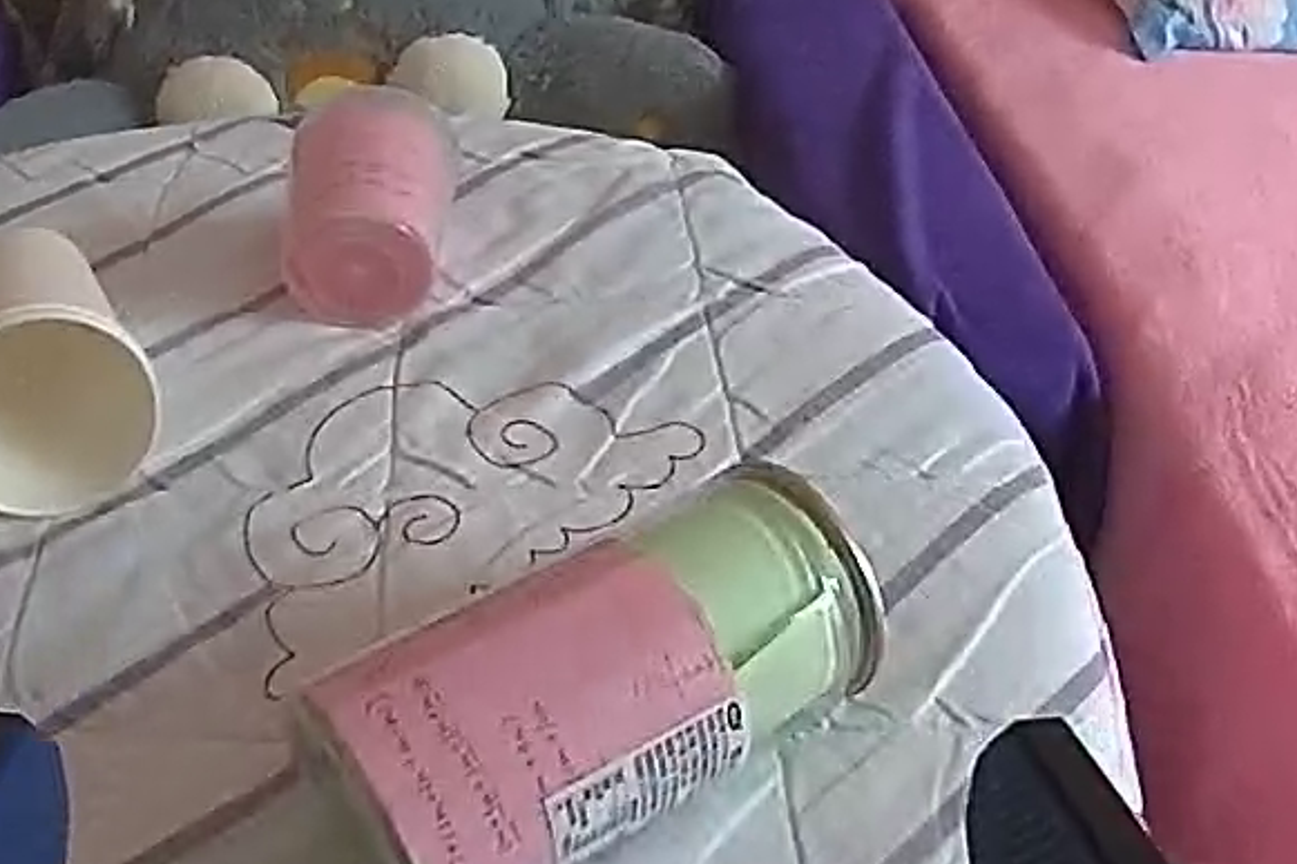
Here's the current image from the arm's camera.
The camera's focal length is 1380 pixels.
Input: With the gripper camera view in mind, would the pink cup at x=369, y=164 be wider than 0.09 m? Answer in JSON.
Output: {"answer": false}
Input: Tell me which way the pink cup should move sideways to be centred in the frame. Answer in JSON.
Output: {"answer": "right"}
